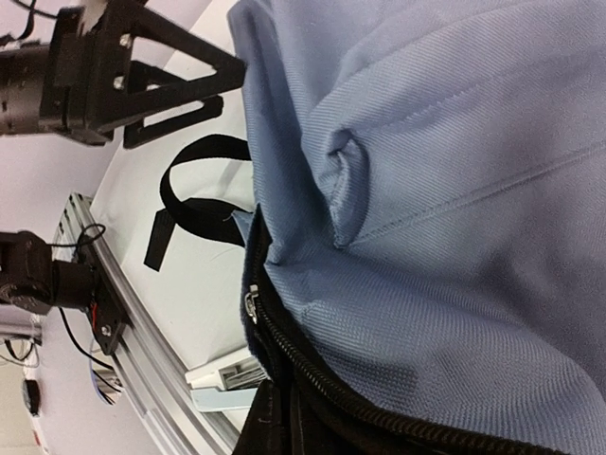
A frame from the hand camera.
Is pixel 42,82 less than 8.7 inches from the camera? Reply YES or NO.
YES
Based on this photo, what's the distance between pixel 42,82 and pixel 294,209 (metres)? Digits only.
0.151
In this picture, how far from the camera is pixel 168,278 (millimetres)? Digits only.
329
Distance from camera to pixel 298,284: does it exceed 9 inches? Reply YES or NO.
NO
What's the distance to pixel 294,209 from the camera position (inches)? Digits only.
5.1
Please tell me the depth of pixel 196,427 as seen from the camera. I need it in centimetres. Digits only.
25.5
